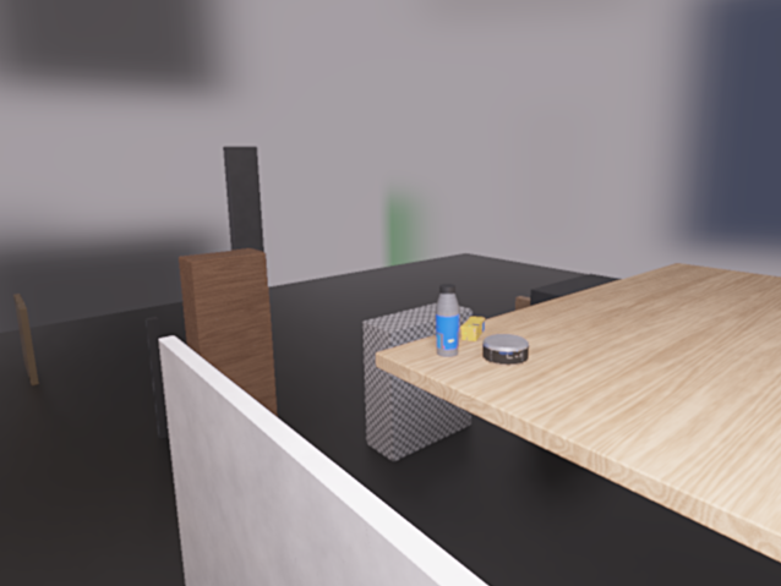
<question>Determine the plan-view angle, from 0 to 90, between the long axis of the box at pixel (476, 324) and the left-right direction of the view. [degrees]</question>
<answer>67</answer>
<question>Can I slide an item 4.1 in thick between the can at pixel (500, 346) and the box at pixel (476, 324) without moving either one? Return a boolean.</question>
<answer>false</answer>
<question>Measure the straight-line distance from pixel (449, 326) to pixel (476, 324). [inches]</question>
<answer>5.0</answer>
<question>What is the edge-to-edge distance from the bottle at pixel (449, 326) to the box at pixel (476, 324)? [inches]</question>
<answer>2.3</answer>
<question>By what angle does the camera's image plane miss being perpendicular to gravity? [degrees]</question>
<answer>76</answer>
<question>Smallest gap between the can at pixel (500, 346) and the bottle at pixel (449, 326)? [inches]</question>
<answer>1.8</answer>
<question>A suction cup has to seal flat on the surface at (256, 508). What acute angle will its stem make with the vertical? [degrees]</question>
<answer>90</answer>
